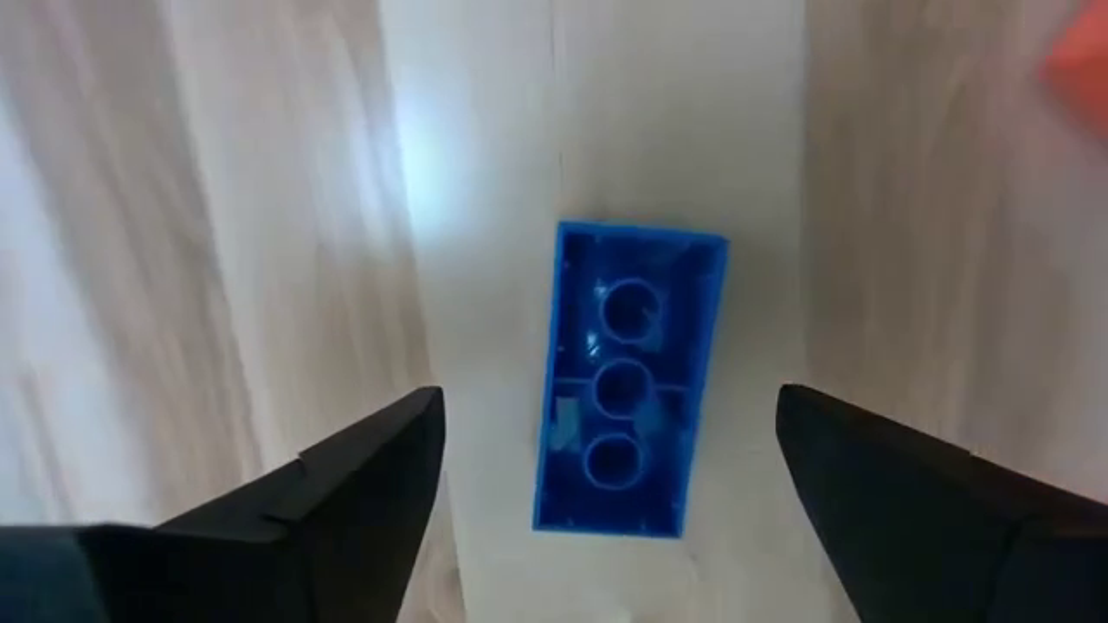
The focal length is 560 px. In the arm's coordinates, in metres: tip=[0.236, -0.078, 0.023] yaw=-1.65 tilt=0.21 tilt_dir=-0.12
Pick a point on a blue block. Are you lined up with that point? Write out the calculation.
Blue block: pixel (625, 400)
Going straight down, the gripper lands at: (609, 410)
Error right in the picture ~ 0.003 m
Error up in the picture ~ 0.002 m
Picture right, in the arm's axes = (cos(yaw), sin(yaw)) = (cos(-1.65), sin(-1.65)) = (-0.079, -0.997)
Picture up, in the arm's axes = (-sin(yaw), cos(yaw)) = (0.997, -0.079)
Move = error right * picture right + error up * picture up = 0.003 * (-0.079, -0.997) + 0.002 * (0.997, -0.079) = (0.002, -0.003) m
Target = tip + move = (0.236, -0.078) + (0.002, -0.003) = (0.238, -0.081) m
Length of the move = sqrt(0.002**2 + (-0.003)**2) = 0.004 m
Lined up (within 0.02 m)? 0.004 < 0.02, so yes
